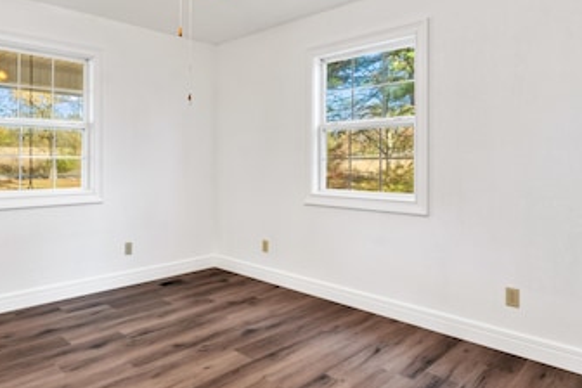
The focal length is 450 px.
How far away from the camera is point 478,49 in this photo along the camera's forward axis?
2.95 m

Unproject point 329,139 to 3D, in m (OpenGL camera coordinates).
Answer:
(0.31, 0.48, -3.92)

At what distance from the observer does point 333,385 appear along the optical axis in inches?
97.3

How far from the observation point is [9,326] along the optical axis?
297cm

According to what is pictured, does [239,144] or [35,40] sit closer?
[35,40]

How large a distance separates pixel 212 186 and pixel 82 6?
7.03 feet

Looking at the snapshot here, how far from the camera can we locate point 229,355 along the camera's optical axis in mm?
2723

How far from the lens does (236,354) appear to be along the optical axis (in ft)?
9.03

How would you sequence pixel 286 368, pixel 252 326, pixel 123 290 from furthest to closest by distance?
pixel 123 290 > pixel 252 326 > pixel 286 368

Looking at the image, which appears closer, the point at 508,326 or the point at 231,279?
the point at 508,326

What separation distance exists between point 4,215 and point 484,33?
11.8ft

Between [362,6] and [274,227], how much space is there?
2.06 meters

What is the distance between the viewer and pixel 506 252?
9.66 ft

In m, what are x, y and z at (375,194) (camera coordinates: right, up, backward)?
(0.62, 0.01, -3.63)

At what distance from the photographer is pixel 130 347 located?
276cm

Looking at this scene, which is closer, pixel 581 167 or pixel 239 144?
pixel 581 167

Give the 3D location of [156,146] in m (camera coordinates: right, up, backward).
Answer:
(-1.32, 0.47, -4.20)

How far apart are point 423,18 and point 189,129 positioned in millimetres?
2415

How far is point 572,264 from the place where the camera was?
2.73 meters

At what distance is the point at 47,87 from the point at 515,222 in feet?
11.7

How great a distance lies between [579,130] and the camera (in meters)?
2.65

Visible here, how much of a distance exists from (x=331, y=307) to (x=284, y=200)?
3.36ft

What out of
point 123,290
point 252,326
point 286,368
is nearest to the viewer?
point 286,368
